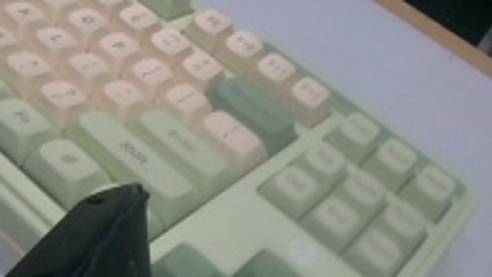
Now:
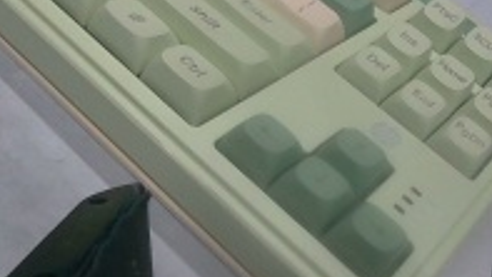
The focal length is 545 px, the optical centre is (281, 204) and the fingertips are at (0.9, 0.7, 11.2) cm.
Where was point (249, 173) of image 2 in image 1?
out of view
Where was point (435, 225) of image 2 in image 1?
out of view
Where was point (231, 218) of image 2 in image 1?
out of view
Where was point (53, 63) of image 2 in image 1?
out of view
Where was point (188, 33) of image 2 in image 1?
[117, 170]
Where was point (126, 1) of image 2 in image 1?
[60, 143]
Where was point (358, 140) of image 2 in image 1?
[274, 265]
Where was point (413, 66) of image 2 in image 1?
[329, 183]
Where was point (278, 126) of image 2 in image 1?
[198, 256]
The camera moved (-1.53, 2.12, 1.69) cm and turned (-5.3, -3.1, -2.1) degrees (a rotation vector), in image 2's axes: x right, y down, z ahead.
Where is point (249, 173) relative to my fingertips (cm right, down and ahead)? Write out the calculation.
In image 1: out of view, so can't triangulate
Depth ≈ 14.3 cm
Right of the camera = (x - centre x) * depth / focal length = (249 - 281) * 14.3 / 545 = -0.8 cm
Down from the camera = (y - centre y) * depth / focal length = (173 - 204) * 14.3 / 545 = -0.8 cm
Offset = (right, down, depth) - fingertips = (-0.8, -0.8, 14.3) - (0.9, 0.7, 11.2) = (-1.7, -1.5, 3.1) cm
Between the fingers? no
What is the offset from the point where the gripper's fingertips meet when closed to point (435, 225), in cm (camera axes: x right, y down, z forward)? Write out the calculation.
In image 1: out of view, so can't triangulate
Depth ≈ 15.3 cm
Right of the camera = (x - centre x) * depth / focal length = (435 - 281) * 15.3 / 545 = 4.3 cm
Down from the camera = (y - centre y) * depth / focal length = (225 - 204) * 15.3 / 545 = 0.6 cm
Offset = (right, down, depth) - fingertips = (4.3, 0.6, 15.3) - (0.9, 0.7, 11.2) = (3.4, -0.1, 4.1) cm
Between the fingers? no
